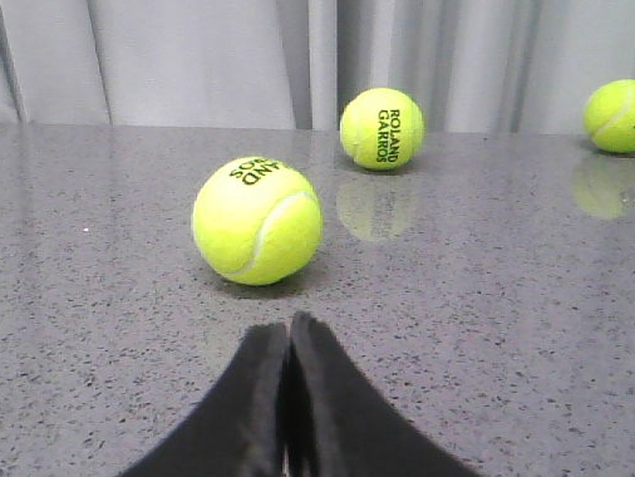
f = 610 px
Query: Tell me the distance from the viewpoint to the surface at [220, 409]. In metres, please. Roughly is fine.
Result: It's about 0.09 m away.
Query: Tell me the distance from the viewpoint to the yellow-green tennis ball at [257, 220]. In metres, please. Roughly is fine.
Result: It's about 0.30 m away.
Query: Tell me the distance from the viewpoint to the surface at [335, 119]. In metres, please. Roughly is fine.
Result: It's about 0.66 m away.
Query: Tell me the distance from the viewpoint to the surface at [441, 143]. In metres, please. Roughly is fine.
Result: It's about 0.61 m away.
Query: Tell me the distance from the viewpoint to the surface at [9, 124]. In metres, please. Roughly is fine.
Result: It's about 0.66 m away.
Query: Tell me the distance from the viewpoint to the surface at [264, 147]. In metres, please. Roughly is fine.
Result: It's about 0.59 m away.
